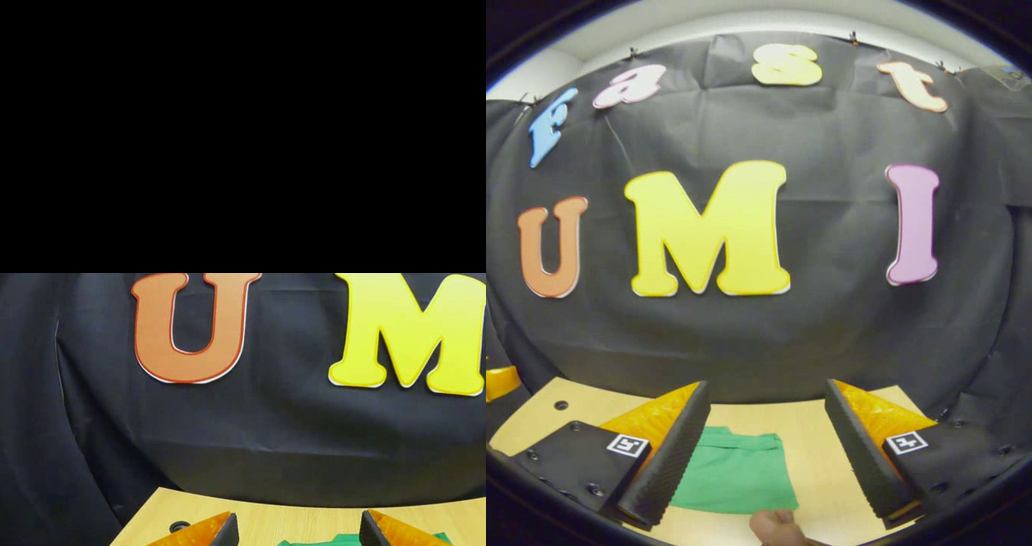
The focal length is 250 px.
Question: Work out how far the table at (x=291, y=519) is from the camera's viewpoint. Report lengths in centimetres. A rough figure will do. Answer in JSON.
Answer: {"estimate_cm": 51}

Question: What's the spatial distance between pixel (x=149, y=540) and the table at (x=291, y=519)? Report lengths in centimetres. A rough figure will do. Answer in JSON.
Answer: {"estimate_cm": 34}

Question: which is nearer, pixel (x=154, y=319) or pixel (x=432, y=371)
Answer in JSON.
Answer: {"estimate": "pixel (x=432, y=371)"}

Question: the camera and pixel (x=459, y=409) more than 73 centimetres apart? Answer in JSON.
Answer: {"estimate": false}

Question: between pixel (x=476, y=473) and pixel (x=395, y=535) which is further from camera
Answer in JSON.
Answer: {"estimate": "pixel (x=476, y=473)"}

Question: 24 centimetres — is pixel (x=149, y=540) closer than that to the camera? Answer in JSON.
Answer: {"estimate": false}

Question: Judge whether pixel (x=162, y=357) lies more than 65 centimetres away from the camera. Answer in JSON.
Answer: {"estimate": false}

